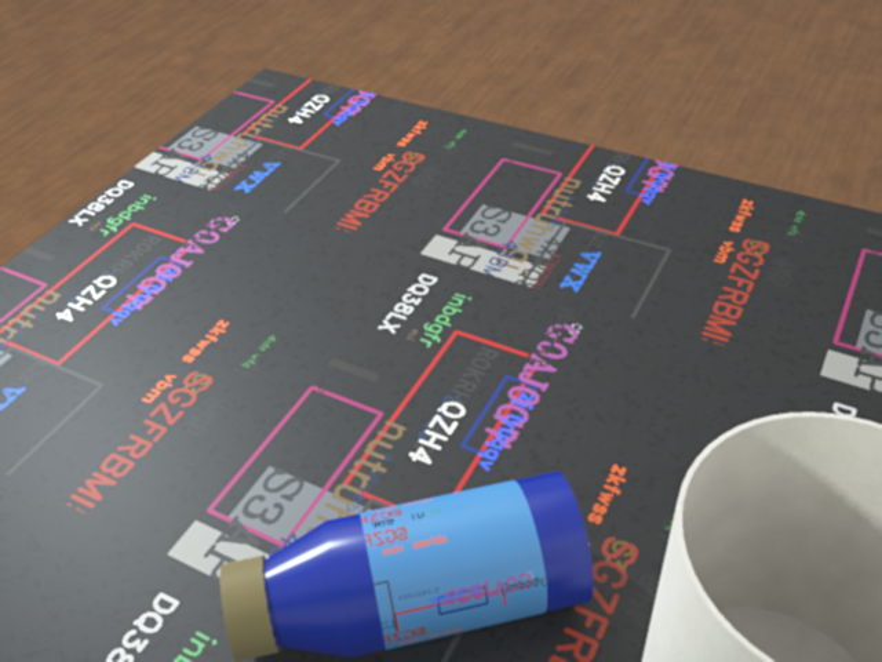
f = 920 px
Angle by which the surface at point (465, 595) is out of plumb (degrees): 30°
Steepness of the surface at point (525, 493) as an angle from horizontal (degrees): 17°
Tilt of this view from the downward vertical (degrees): 46°
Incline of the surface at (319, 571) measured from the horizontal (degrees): 25°
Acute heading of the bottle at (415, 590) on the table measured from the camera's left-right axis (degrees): 13°
